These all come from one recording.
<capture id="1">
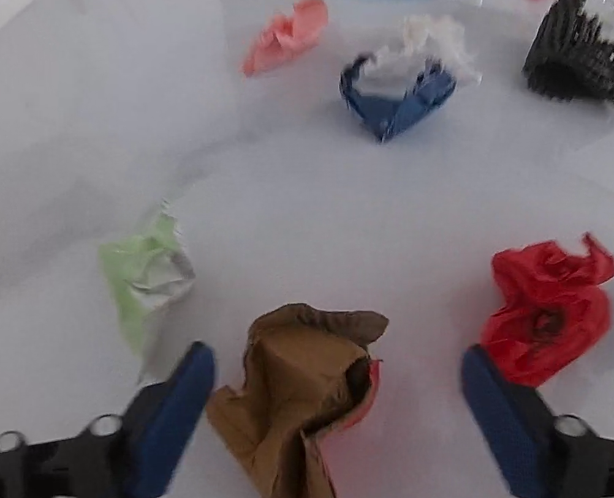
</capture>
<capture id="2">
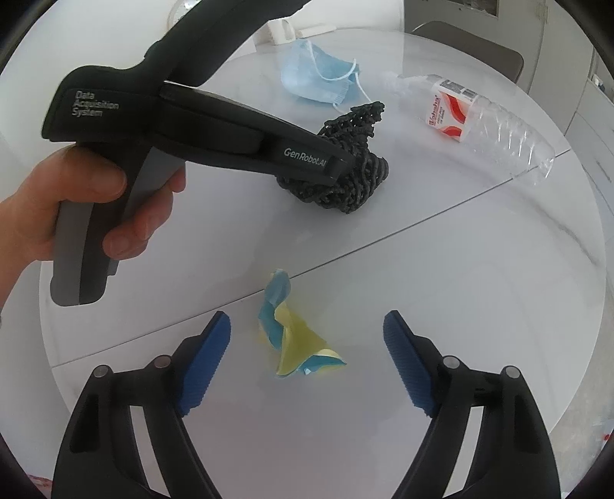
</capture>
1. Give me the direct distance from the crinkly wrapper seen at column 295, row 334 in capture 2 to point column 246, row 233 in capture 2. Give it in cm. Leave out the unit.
10.1
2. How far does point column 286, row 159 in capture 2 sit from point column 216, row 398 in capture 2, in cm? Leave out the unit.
15.7
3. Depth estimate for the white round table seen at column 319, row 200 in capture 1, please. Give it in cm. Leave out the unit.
17.9
